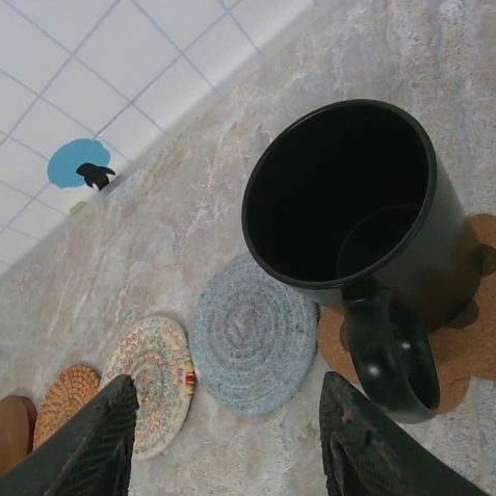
To grasp the cork coaster near 75,386, the jaws have to slide left.
The estimated depth of the black cup from the camera is 24 centimetres.
Measured along the approach axis, the fingertips are short of the cork coaster near 75,386 by 21 centimetres.
To bring the tool in line with the black cup, nudge it right.
